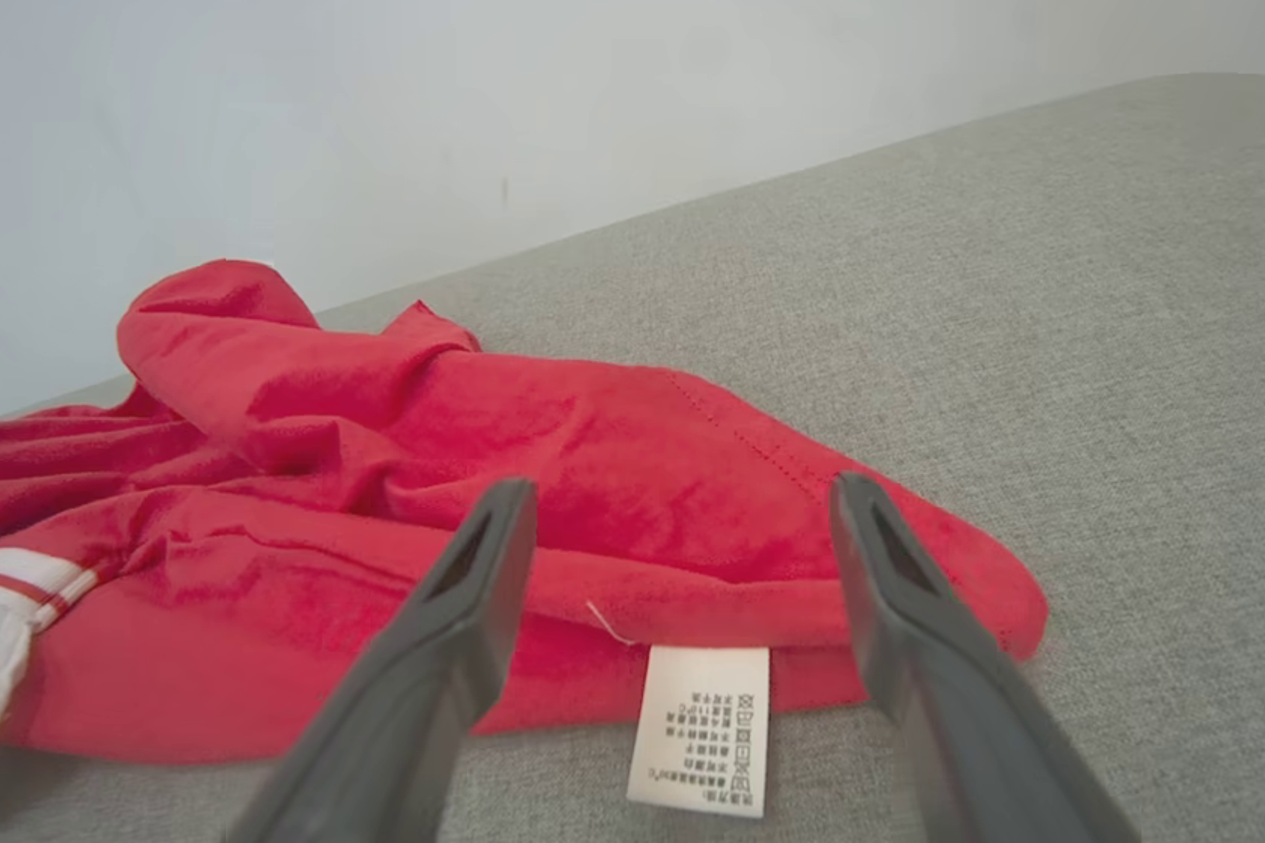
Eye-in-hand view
Operator: Quick one: is the small white care label under 2 in wide? Write 1 for yes and 0 for no.
Robot: 1
